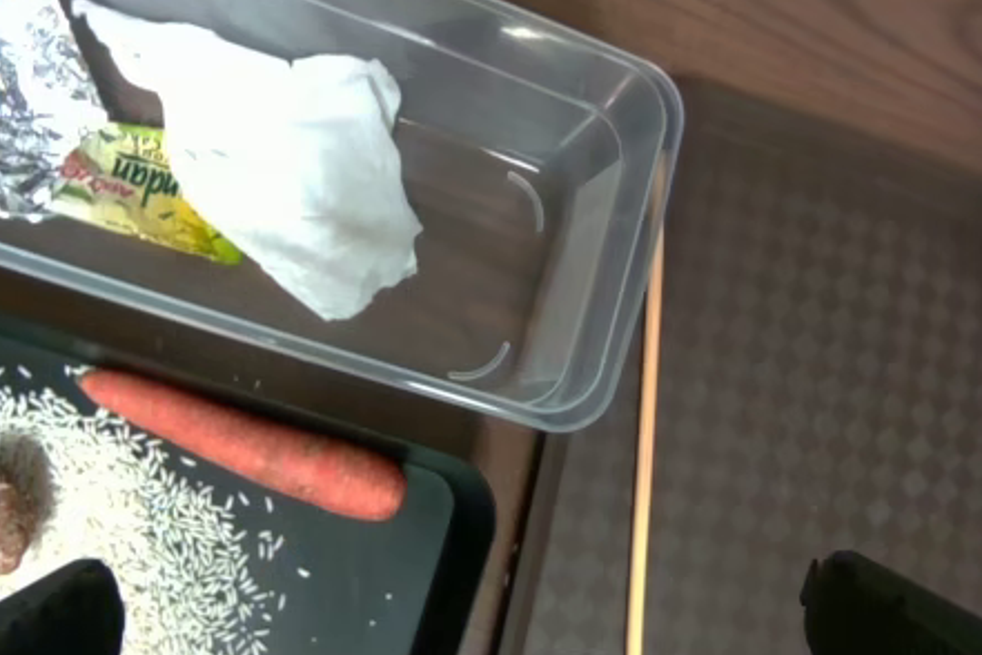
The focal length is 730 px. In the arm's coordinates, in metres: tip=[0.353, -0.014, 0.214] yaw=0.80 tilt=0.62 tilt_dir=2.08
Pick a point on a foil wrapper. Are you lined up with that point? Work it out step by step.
Foil wrapper: pixel (7, 112)
Where the gripper would land if it went straight down: (364, 486)
Offset right in the picture ~ -0.143 m
Offset up in the picture ~ 0.144 m
Picture right, in the arm's axes = (cos(yaw), sin(yaw)) = (cos(0.80), sin(0.80)) = (0.697, 0.717)
Picture up, in the arm's axes = (-sin(yaw), cos(yaw)) = (-0.717, 0.697)
Move = offset right * picture right + offset up * picture up = -0.143 * (0.697, 0.717) + 0.144 * (-0.717, 0.697) = (-0.203, -0.002) m
Target = tip + move = (0.353, -0.014) + (-0.203, -0.002) = (0.150, -0.016) m
Distance to move = sqrt((-0.203)**2 + (-0.002)**2) = 0.203 m
Lined up (within 0.02 m)? 0.203 >= 0.02, so no
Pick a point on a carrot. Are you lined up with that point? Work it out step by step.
Carrot: pixel (310, 466)
Where the gripper would land if it went straight down: (364, 486)
Offset right in the picture ~ -0.021 m
Offset up in the picture ~ 0.009 m
Picture right, in the arm's axes = (cos(yaw), sin(yaw)) = (cos(0.80), sin(0.80)) = (0.697, 0.717)
Picture up, in the arm's axes = (-sin(yaw), cos(yaw)) = (-0.717, 0.697)
Move = offset right * picture right + offset up * picture up = -0.021 * (0.697, 0.717) + 0.009 * (-0.717, 0.697) = (-0.021, -0.009) m
Target = tip + move = (0.353, -0.014) + (-0.021, -0.009) = (0.332, -0.023) m
Distance to move = sqrt((-0.021)**2 + (-0.009)**2) = 0.023 m
Lined up (within 0.02 m)? 0.023 >= 0.02, so no
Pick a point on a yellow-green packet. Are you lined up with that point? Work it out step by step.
Yellow-green packet: pixel (116, 192)
Where the gripper would land if it went straight down: (364, 486)
Offset right in the picture ~ -0.101 m
Offset up in the picture ~ 0.115 m
Picture right, in the arm's axes = (cos(yaw), sin(yaw)) = (cos(0.80), sin(0.80)) = (0.697, 0.717)
Picture up, in the arm's axes = (-sin(yaw), cos(yaw)) = (-0.717, 0.697)
Move = offset right * picture right + offset up * picture up = -0.101 * (0.697, 0.717) + 0.115 * (-0.717, 0.697) = (-0.153, 0.008) m
Target = tip + move = (0.353, -0.014) + (-0.153, 0.008) = (0.200, -0.006) m
Distance to move = sqrt((-0.153)**2 + 0.008**2) = 0.153 m
Lined up (within 0.02 m)? 0.153 >= 0.02, so no
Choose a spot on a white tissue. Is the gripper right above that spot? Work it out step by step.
White tissue: pixel (286, 161)
Where the gripper would land if it went straight down: (364, 486)
Offset right in the picture ~ -0.035 m
Offset up in the picture ~ 0.129 m
Picture right, in the arm's axes = (cos(yaw), sin(yaw)) = (cos(0.80), sin(0.80)) = (0.697, 0.717)
Picture up, in the arm's axes = (-sin(yaw), cos(yaw)) = (-0.717, 0.697)
Move = offset right * picture right + offset up * picture up = -0.035 * (0.697, 0.717) + 0.129 * (-0.717, 0.697) = (-0.117, 0.065) m
Target = tip + move = (0.353, -0.014) + (-0.117, 0.065) = (0.236, 0.051) m
Distance to move = sqrt((-0.117)**2 + 0.065**2) = 0.134 m
Lined up (within 0.02 m)? 0.134 >= 0.02, so no
